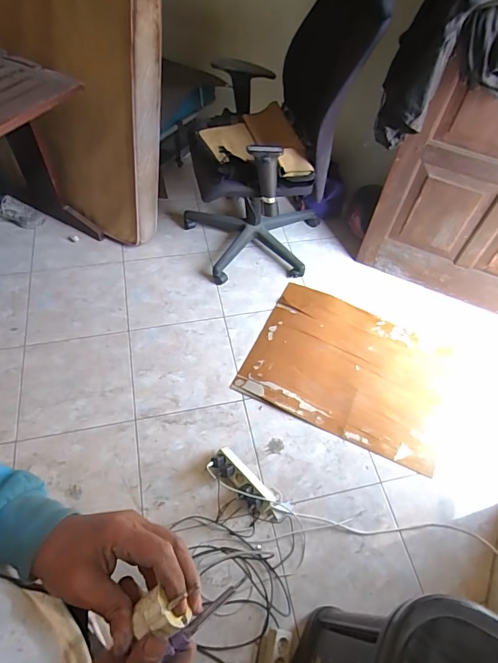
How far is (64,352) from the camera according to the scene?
1618mm

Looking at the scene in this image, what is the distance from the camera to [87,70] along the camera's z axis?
5.115 feet

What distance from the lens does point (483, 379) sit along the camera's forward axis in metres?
1.834

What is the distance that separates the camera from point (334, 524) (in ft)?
4.255

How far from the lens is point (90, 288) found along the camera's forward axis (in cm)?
181.9

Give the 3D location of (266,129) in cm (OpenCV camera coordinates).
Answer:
(7.2, -83.7, 170.5)

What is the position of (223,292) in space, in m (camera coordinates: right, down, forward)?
(-0.116, -0.174, 1.851)

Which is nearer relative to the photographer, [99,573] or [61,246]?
[99,573]

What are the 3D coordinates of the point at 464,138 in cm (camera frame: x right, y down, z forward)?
(74.9, -66.6, 140.6)

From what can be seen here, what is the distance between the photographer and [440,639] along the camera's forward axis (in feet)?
1.571

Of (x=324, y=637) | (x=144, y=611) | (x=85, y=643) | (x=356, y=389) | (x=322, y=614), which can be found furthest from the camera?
(x=356, y=389)

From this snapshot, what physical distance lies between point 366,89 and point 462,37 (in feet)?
2.016

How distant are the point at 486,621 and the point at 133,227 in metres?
1.793

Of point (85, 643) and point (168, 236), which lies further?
point (168, 236)

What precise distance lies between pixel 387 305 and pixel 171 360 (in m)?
1.034

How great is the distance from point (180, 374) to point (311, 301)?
0.660 meters

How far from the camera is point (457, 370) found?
1.827 meters

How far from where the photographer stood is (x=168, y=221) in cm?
207.9

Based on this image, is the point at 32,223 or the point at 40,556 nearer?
the point at 40,556

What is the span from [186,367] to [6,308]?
82.7 centimetres

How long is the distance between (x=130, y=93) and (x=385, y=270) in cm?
131.7

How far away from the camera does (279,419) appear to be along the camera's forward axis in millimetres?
1499

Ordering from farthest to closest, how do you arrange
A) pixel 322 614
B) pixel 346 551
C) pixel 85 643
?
pixel 346 551, pixel 322 614, pixel 85 643
